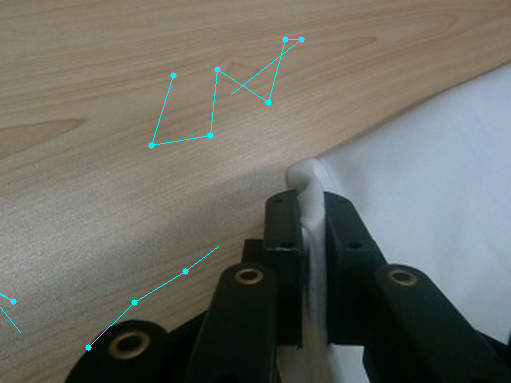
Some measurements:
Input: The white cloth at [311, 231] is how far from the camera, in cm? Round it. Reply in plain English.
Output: Approximately 9 centimetres.
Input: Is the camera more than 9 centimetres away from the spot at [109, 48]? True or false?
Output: true
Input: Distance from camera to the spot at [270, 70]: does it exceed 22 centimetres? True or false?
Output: false
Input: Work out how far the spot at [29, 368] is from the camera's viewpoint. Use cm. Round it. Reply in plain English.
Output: Roughly 10 centimetres.
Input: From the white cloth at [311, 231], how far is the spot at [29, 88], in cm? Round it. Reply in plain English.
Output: The distance is about 12 centimetres.
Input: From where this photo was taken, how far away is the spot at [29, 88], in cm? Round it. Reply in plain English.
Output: Close to 14 centimetres.
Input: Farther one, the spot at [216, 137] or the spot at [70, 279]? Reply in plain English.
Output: The spot at [216, 137], by depth.
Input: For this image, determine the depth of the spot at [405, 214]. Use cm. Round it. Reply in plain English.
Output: Its depth is about 16 centimetres.
